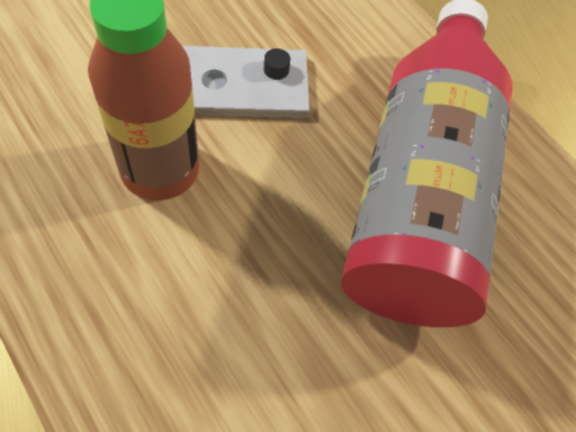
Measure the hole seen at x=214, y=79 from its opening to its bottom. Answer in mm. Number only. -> 6
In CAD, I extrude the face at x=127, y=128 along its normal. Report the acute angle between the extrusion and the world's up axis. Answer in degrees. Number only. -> 90
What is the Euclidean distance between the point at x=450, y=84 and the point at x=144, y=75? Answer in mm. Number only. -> 156
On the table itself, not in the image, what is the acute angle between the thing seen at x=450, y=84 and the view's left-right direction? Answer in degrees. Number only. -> 75
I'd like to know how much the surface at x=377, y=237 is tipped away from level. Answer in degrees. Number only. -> 46
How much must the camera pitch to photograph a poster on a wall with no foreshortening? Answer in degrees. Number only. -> 62
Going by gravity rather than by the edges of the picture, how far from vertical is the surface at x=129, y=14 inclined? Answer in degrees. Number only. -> 90
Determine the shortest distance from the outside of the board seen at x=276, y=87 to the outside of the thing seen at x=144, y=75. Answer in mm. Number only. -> 15
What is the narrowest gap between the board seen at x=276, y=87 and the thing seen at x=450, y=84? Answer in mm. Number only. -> 48
